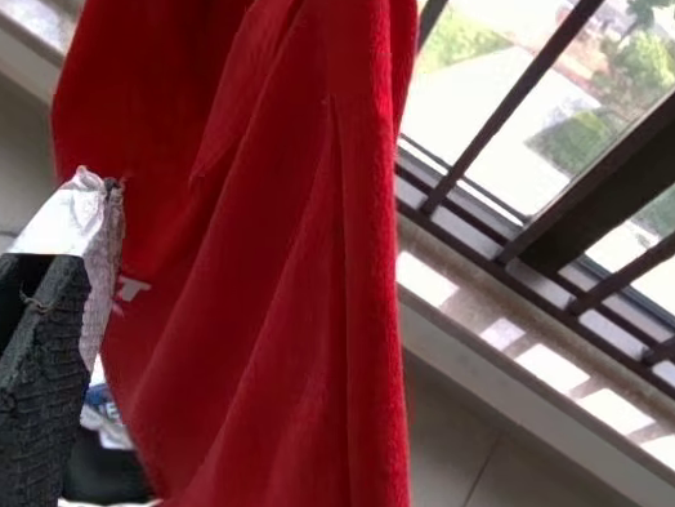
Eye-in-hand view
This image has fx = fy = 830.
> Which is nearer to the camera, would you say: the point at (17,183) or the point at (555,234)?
The point at (555,234)
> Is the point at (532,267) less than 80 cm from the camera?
No
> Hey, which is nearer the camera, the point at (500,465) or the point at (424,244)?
The point at (424,244)
